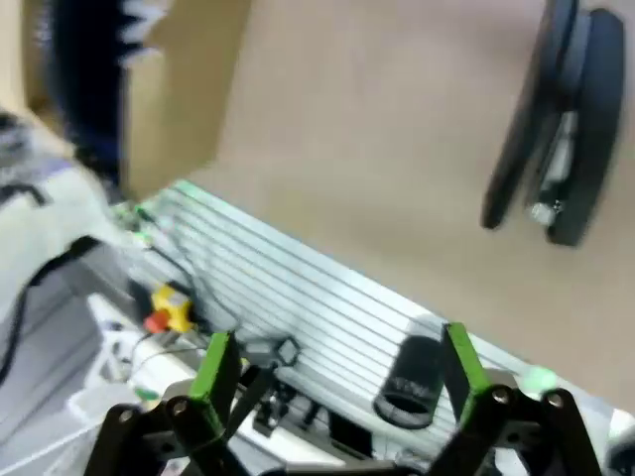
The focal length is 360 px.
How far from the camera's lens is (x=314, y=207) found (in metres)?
0.244

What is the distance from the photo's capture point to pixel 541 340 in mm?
207

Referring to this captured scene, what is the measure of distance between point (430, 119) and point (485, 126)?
0.030 metres

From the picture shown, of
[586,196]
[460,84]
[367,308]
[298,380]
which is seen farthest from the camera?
[298,380]

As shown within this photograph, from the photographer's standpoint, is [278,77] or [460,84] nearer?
[460,84]

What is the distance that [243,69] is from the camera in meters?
0.213

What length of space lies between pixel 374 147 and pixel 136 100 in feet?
0.439

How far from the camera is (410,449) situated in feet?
2.067

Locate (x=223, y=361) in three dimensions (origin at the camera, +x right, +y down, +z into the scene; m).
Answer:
(-0.033, 0.041, 0.121)

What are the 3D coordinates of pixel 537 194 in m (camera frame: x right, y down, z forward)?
(0.102, -0.024, 0.145)

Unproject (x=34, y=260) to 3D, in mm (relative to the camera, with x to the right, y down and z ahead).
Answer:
(-400, 19, 399)

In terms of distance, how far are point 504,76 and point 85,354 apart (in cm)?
339.8

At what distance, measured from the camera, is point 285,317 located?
1.908ft

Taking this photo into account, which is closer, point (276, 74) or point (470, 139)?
point (470, 139)

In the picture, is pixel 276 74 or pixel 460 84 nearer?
pixel 460 84

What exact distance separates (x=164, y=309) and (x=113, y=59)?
0.588 metres

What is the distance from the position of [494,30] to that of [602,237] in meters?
0.124

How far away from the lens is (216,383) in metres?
0.110

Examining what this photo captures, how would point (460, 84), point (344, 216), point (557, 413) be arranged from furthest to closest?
point (344, 216) → point (460, 84) → point (557, 413)

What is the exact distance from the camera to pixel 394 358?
507mm

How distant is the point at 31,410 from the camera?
204.6 centimetres

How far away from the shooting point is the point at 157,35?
14.1 cm

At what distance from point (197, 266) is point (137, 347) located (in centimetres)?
30.1
